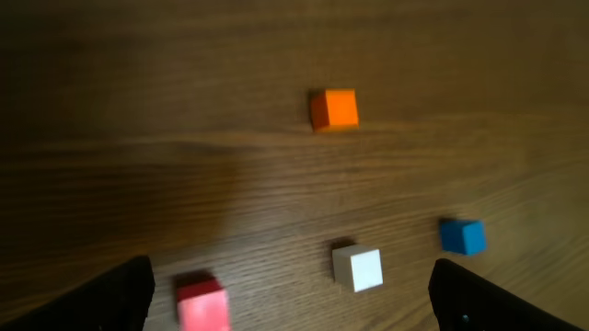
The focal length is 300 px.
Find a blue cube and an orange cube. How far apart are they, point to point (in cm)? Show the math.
Blue cube: pixel (461, 233), depth ≈ 26.0 cm
Orange cube: pixel (334, 109), depth ≈ 22.1 cm
Gap across the image ≈ 15.5 cm
Depth gap = 26.0 - 22.1 = 3.9 cm
Total distance = sqrt(gap across the image^2 + depth gap^2) = sqrt(15.5^2 + 3.9^2) = 16.0 cm
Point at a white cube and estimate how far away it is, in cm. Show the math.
Location: (356, 258)
Edge pixels: (334, 271), (380, 264)
Size in the image = sqrt((380 - 334)^2 + (271 - 264)^2) = 47 px
Actual size ≈ 3.5 cm
Depth = focal length * actual size / size in the image = 300 * 3.5 / 47 = 22.3 cm
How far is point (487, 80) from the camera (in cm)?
33.7
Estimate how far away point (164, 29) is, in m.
0.21
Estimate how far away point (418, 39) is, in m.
0.30
